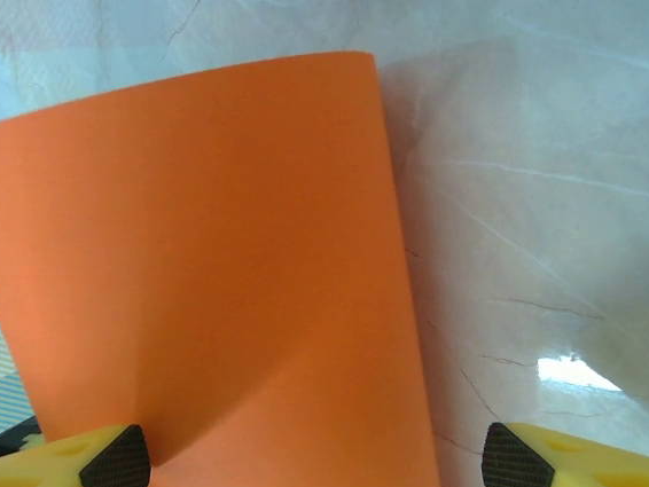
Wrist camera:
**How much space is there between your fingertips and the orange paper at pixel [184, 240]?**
The fingertips are 5.0 cm from the orange paper at pixel [184, 240].

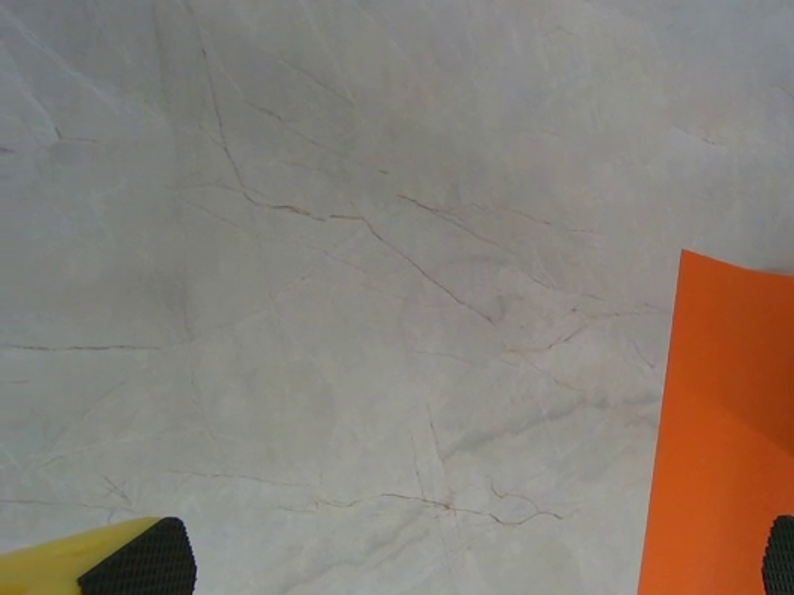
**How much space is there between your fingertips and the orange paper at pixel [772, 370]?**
The fingertips are 25.4 cm from the orange paper at pixel [772, 370].

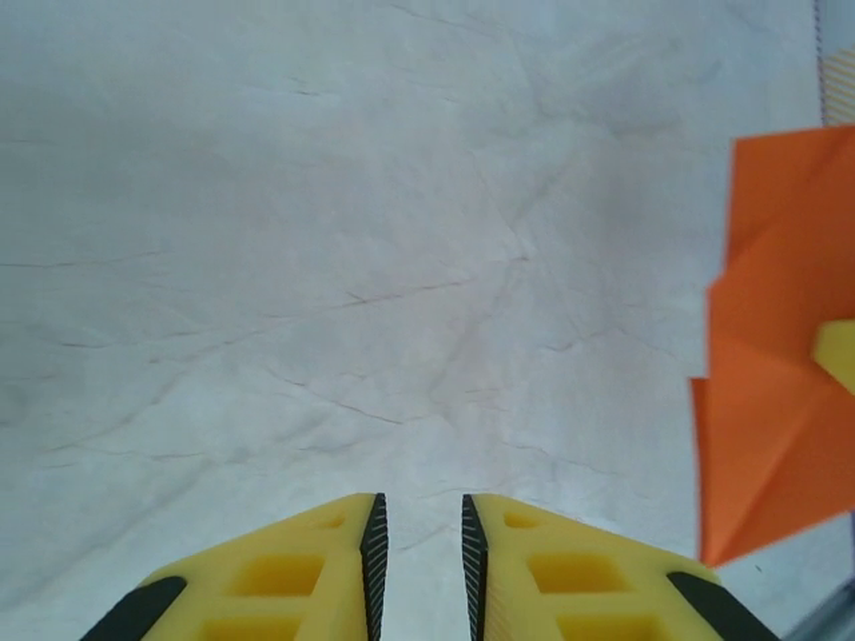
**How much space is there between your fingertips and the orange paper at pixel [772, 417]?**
The fingertips are 18.0 cm from the orange paper at pixel [772, 417].

